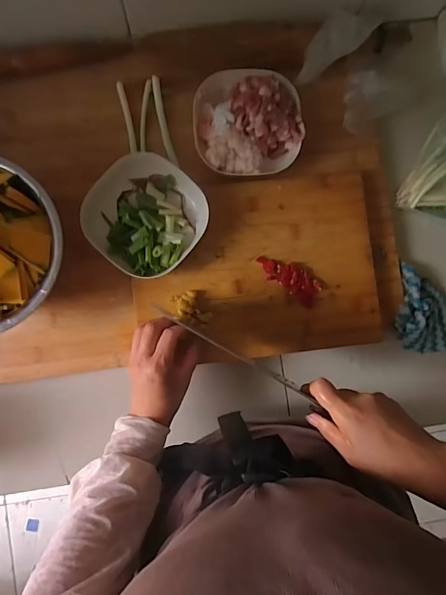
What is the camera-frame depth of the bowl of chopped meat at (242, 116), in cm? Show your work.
Edges: (193, 124), (304, 124)
True size across the line of sight ≈ 14.9 cm
Apparent size = 304 - 193 = 111 px
Focal length ≈ 400 px
Distance = focal length × true size / apparent size = 400 × 14.9 / 111 = 53.7 cm
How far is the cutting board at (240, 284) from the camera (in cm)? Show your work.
Edges: (131, 281), (376, 281)
True size across the line of sight ≈ 32.8 cm
Apparent size = 376 - 131 = 245 px
Distance = focal length × true size / apparent size = 400 × 32.8 / 245 = 53.6 cm
